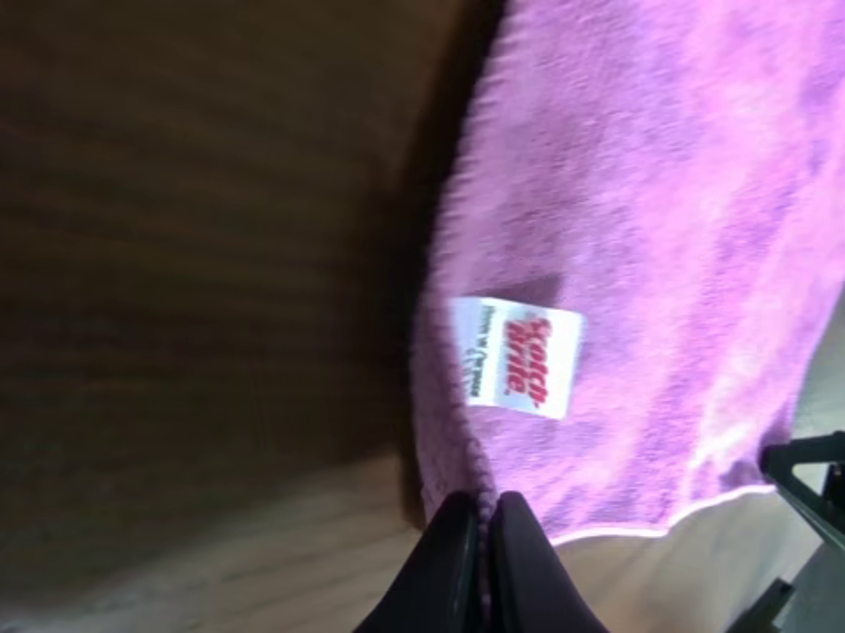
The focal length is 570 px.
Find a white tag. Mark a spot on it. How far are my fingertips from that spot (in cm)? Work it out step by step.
Where the fingertips would meet: at (474, 519), depth: about 9.5 cm
White tag: at (520, 340), depth: about 11.6 cm
Ahead = object depth - fingertip depth = 11.6 - 9.5 = 2.1 cm
Right of the fingertips: about 0.9 cm
Down from the fingertips: about -2.9 cm
Distance = sqrt(ahead^2 + right^2 + down^2) = sqrt(2.1^2 + 0.9^2 + (-2.9)^2) = 3.7 cm
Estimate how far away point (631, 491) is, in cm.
17.8
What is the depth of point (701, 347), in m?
0.182
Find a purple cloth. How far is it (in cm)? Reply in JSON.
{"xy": [696, 130], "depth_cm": 13.6}
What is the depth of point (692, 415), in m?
0.196
